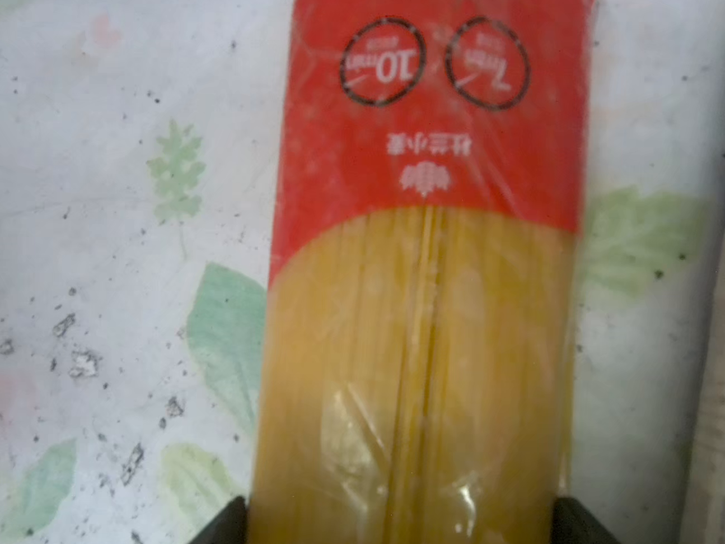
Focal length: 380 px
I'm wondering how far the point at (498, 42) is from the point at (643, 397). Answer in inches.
approx. 4 in
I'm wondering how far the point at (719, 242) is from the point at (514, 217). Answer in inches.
approx. 2 in
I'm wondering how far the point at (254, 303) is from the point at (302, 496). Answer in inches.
approx. 2 in
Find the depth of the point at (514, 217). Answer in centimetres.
approx. 8 cm
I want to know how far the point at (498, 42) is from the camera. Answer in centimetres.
approx. 9 cm
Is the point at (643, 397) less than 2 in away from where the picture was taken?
no
